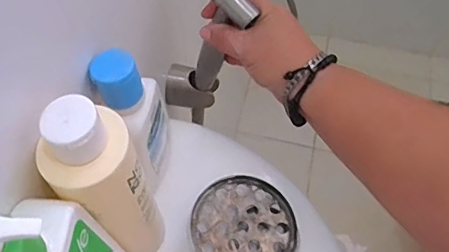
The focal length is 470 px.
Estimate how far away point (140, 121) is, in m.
0.304
